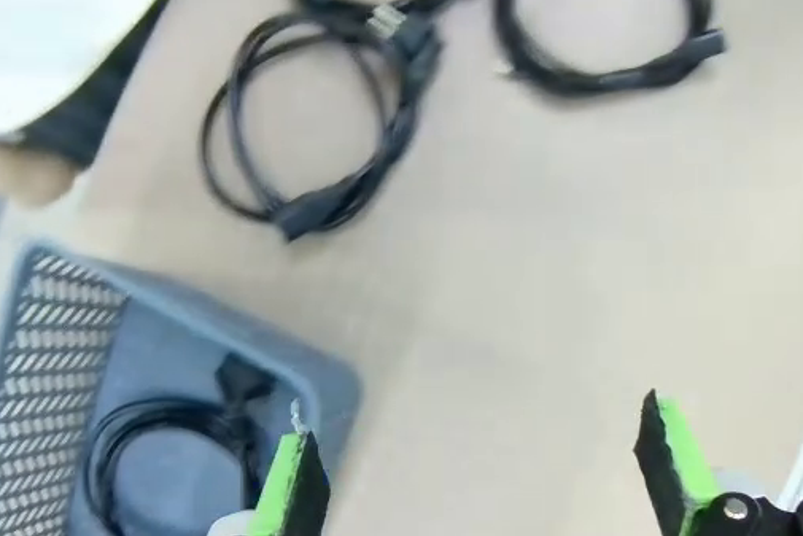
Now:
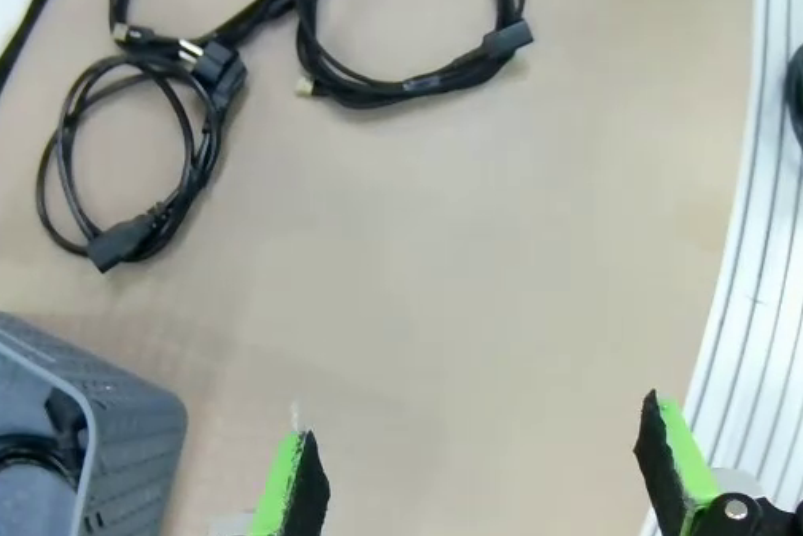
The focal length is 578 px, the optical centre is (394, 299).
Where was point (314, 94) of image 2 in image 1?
[513, 76]
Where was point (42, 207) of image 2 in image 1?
[205, 165]
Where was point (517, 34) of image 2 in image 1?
[711, 44]
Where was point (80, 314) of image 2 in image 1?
[250, 279]
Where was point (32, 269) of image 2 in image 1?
[193, 229]
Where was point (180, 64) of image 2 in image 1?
[369, 29]
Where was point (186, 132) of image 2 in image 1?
[377, 102]
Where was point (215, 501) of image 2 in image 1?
[387, 476]
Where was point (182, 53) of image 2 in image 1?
[370, 17]
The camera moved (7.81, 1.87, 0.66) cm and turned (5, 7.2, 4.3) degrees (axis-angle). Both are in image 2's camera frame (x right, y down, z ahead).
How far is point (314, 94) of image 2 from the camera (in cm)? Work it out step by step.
In image 1: (513, 76)
Lens distortion: too large to triangulate
Depth by eye ≈ 38.0 cm
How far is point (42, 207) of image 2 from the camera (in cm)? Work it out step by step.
In image 1: (205, 165)
Lens distortion: too large to triangulate
Depth by eye ≈ 38.6 cm
